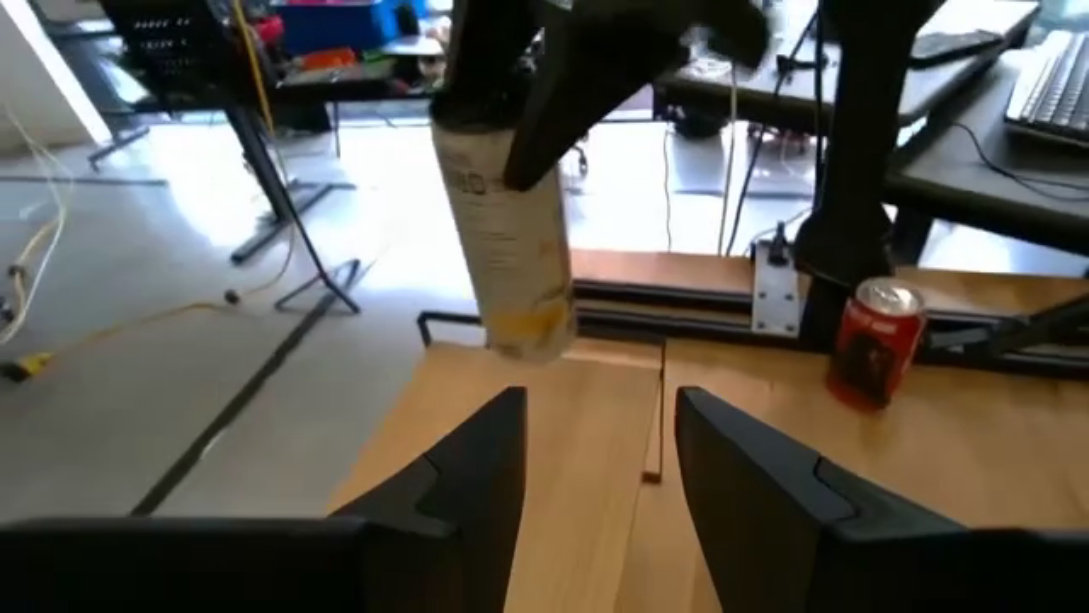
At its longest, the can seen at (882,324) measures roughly 129 mm.
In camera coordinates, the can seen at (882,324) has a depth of 474 mm.
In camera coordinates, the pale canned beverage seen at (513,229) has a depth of 261 mm.
